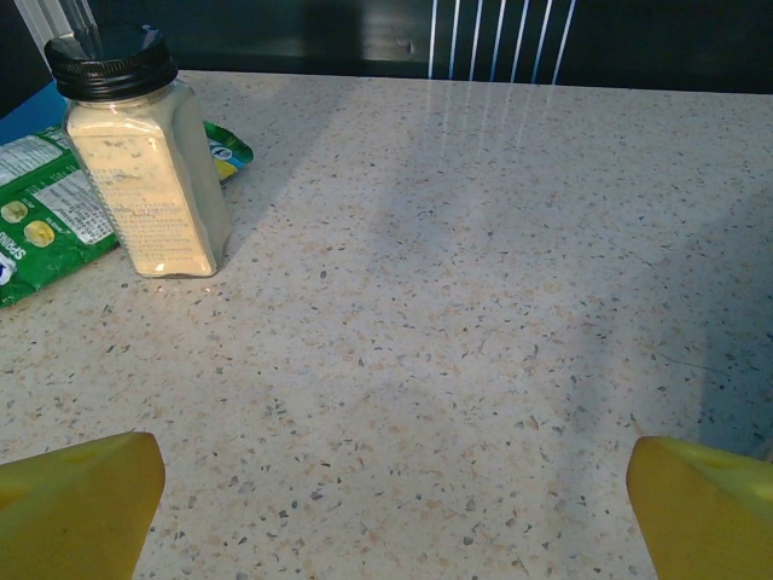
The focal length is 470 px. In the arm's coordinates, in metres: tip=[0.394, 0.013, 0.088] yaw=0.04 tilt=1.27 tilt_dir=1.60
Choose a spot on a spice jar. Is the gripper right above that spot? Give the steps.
Spice jar: at (143, 157)
Going straight down, the gripper lands at: (386, 572)
Offset right in the image ≈ -0.099 m
Offset up in the image ≈ 0.125 m
Image right, in the arm's axes = (cos(yaw), sin(yaw)) = (cos(0.04), sin(0.04)) = (0.999, 0.040)
Image up, in the arm's axes = (-sin(yaw), cos(yaw)) = (-0.040, 0.999)
Move = offset right × image right + offset up × image up = -0.099 × (0.999, 0.040) + 0.125 × (-0.040, 0.999) = (-0.104, 0.121) m
New position = tip + move = (0.394, 0.013) + (-0.104, 0.121) = (0.290, 0.134) m
Length of the move = √((-0.104)² + 0.121²) = 0.160 m
Lined up (within 0.02 m)? 0.160 ≥ 0.02, so no
